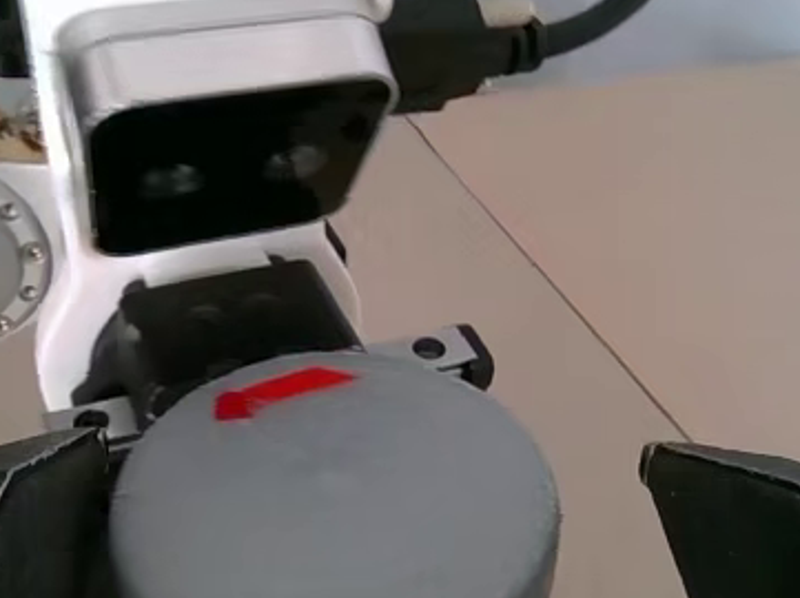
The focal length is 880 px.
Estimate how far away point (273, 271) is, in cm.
15.0
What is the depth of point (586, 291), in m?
0.487
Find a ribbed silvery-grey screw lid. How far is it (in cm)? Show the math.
Pixel: (333, 550)
Opposite edges: (111, 542), (555, 542)
Span in pixels = 555 - 111 = 444 px
Real span ≈ 4.5 cm
Distance from the camera = focal length · real span / span in pixels = 880 · 4.5 / 444 = 8.9 cm
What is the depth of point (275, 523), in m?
0.087
